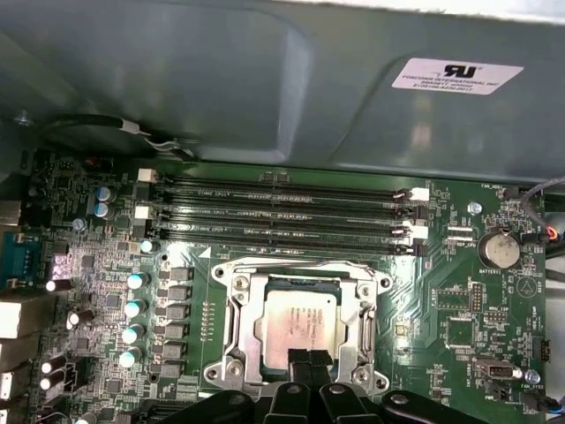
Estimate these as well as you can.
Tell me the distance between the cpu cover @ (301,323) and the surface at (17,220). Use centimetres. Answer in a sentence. The direct distance between the cpu cover @ (301,323) and the surface at (17,220) works out to 15.4 cm.
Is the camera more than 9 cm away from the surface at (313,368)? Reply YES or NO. YES.
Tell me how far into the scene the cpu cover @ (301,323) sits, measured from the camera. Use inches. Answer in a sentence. The range from the camera to the cpu cover @ (301,323) is 7.4 in.
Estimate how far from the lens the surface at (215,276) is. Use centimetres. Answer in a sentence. From where the picture was taken, the surface at (215,276) is about 19.6 cm away.
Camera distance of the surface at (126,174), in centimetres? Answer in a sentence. Relative to the camera, the surface at (126,174) sits at a depth of 20.2 cm.
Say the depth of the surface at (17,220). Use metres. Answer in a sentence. The range from the camera to the surface at (17,220) is 0.172 m.
